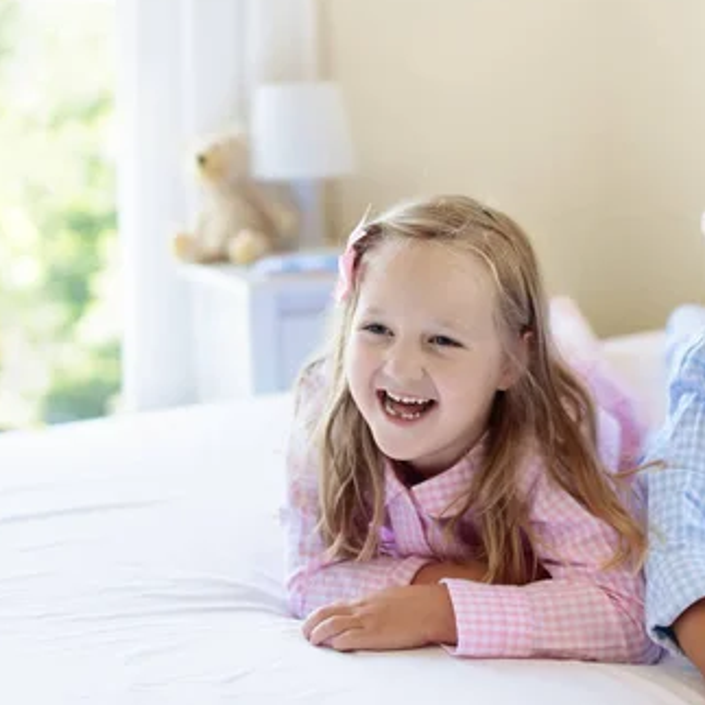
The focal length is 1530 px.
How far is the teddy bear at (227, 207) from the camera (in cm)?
331.2
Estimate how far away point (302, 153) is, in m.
3.262
